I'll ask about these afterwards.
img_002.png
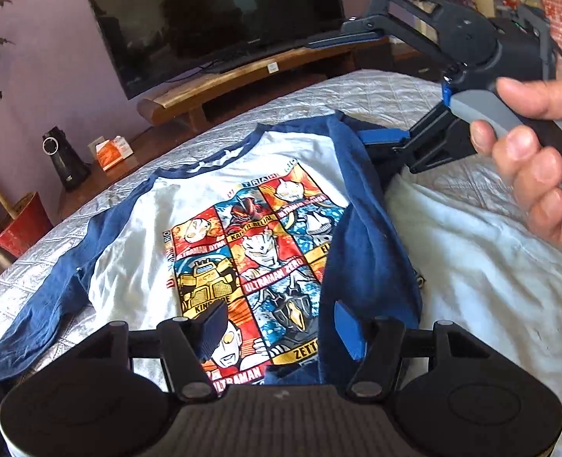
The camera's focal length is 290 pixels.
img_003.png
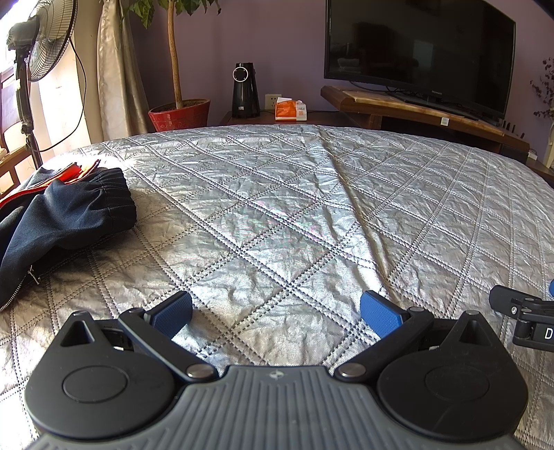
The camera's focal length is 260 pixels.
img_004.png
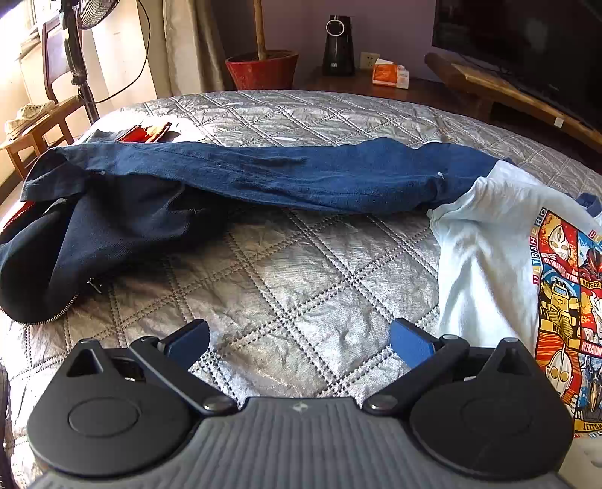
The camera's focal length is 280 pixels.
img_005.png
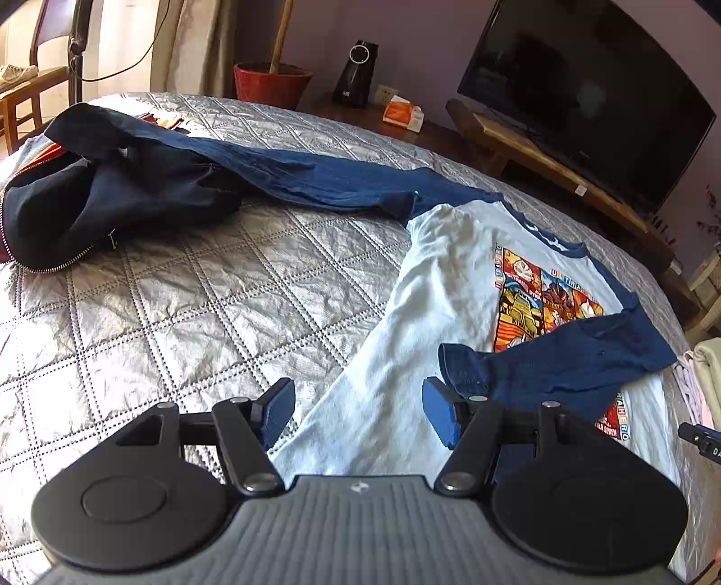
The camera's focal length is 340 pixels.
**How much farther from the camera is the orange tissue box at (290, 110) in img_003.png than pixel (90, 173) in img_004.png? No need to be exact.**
0.78 meters.

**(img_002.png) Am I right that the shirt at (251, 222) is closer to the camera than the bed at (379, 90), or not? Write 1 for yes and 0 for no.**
1

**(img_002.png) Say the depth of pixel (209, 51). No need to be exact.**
0.93 meters.

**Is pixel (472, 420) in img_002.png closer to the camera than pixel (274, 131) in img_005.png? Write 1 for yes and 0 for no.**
1

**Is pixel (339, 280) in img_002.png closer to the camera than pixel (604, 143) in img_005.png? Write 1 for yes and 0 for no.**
1

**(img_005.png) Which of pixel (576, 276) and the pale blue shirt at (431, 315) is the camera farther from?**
Pixel (576, 276).

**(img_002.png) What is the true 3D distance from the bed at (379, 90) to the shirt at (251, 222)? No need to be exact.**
0.49 meters.

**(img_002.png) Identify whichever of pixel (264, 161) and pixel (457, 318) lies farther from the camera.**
Pixel (264, 161).

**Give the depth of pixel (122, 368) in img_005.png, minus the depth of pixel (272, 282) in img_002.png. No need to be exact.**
-0.07 meters.

